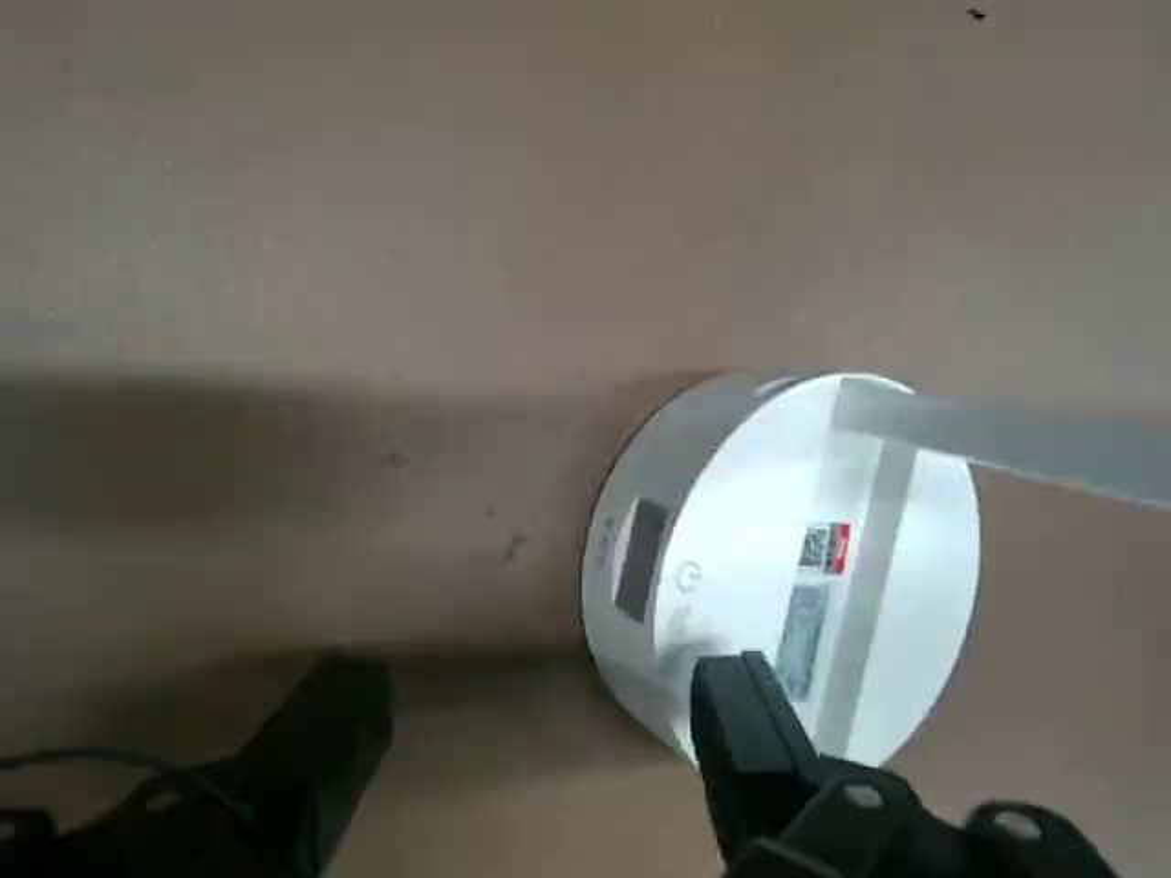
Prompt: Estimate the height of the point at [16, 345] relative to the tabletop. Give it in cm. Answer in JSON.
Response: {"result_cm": 0.0}

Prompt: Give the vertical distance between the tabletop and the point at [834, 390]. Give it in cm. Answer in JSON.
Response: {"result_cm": 3.6}

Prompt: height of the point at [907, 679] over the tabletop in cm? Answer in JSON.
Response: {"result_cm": 3.6}

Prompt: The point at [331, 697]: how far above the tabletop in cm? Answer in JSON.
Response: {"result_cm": 4.3}

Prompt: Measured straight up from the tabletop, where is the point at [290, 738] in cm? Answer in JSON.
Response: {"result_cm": 5.3}

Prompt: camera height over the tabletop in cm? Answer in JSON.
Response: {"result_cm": 16.6}

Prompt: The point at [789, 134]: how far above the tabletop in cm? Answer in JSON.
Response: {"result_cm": 0.0}

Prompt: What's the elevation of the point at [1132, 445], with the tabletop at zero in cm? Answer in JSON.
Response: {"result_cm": 10.3}

